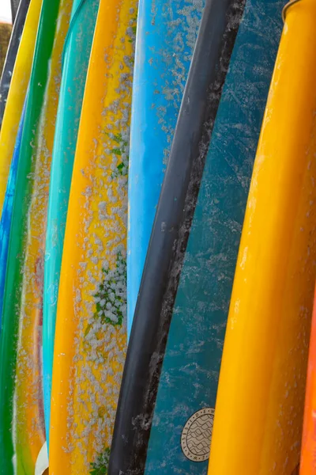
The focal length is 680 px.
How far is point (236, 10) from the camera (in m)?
1.005
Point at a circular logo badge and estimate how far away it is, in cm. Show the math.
Position in the image: (197, 435)
Edges: (192, 460), (205, 408)
Span in pixels = sqrt((205 - 192)**2 + (460 - 408)**2) = 54 px
Physical span ~ 9.0 cm
Depth = focal length * physical span / span in pixels = 680 * 9.0 / 54 = 113.3 cm
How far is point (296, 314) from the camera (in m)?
0.910
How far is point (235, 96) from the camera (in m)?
1.104
